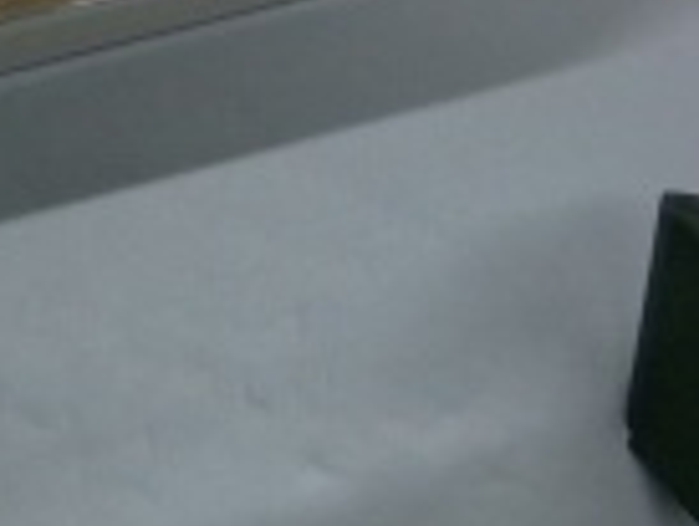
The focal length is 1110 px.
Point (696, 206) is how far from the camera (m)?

Estimated at 0.092 meters.

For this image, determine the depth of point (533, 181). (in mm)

Depth: 121 millimeters.

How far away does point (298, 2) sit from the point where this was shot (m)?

0.124 meters from the camera.

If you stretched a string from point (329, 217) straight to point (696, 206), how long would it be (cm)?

My estimate is 3.6 centimeters.

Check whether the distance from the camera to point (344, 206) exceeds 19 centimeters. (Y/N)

N

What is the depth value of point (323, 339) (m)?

I'd estimate 0.109 meters.

